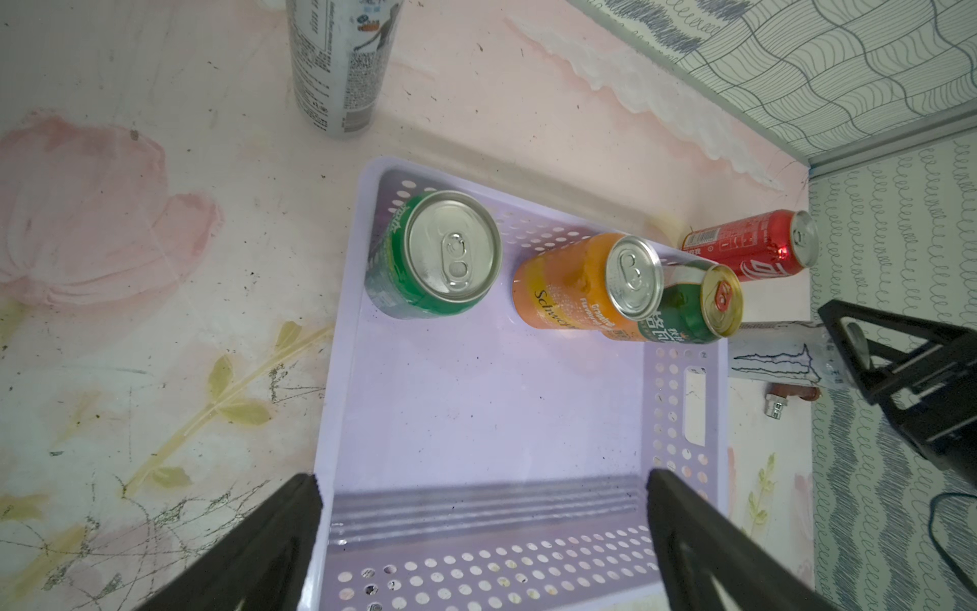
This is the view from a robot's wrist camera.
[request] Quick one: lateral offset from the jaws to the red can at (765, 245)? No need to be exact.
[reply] Best guess: 0.28 m to the right.
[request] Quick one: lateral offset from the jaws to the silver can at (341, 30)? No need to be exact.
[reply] Best guess: 0.07 m to the left.
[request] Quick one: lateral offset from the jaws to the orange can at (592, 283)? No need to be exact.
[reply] Best guess: 0.07 m to the right.
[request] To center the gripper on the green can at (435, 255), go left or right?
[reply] Left, judging by the image.
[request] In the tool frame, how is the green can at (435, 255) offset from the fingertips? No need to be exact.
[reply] Go 0.02 m to the left, 0.03 m up and 0.10 m forward.
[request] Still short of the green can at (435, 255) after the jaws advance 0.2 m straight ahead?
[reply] no
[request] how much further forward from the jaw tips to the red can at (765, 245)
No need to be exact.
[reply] The red can at (765, 245) is 0.27 m ahead.
